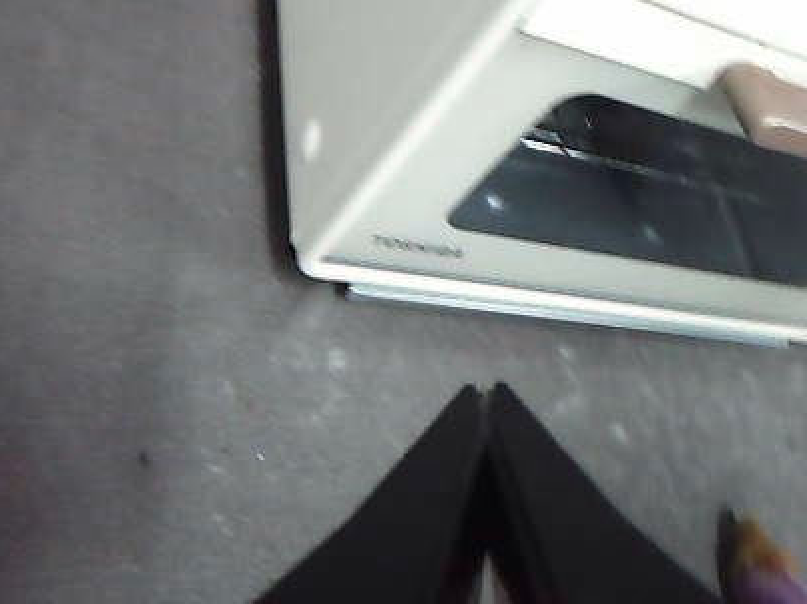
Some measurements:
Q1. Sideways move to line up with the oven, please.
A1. 1.6 inches right

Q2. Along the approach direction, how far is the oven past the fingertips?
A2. 6.0 inches

